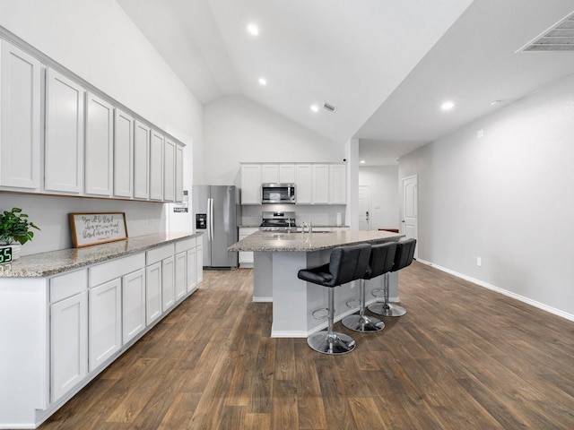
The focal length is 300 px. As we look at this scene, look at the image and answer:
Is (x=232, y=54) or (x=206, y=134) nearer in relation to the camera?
(x=232, y=54)

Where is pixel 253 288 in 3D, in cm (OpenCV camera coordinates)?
(-49, 106, 443)

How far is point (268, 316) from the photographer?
3451 mm

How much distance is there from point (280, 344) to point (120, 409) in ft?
4.25

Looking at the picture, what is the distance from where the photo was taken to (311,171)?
656cm

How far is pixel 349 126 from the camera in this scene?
5496 millimetres

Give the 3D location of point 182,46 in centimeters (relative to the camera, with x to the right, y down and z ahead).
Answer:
(-162, -261, 471)

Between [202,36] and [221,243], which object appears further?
[221,243]

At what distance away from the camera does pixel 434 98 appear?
3781 mm

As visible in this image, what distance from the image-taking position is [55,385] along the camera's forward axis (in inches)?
68.7

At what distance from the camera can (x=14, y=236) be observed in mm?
1921

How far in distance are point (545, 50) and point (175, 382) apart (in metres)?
4.15

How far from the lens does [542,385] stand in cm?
209

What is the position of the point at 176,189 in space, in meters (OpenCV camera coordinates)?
(-1.61, -0.37, 4.43)

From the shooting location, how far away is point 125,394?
6.56 feet

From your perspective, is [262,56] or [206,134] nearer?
[262,56]

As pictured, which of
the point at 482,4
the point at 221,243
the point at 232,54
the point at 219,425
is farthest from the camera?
the point at 221,243

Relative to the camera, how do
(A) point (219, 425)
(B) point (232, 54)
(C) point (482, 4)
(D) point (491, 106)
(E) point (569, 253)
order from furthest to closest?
1. (B) point (232, 54)
2. (D) point (491, 106)
3. (E) point (569, 253)
4. (C) point (482, 4)
5. (A) point (219, 425)

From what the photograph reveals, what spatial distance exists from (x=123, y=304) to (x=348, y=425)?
1.87 meters

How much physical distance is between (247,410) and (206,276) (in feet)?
13.1

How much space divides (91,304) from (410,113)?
4.37 metres

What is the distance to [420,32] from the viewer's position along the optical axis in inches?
103

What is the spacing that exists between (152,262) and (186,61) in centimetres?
376
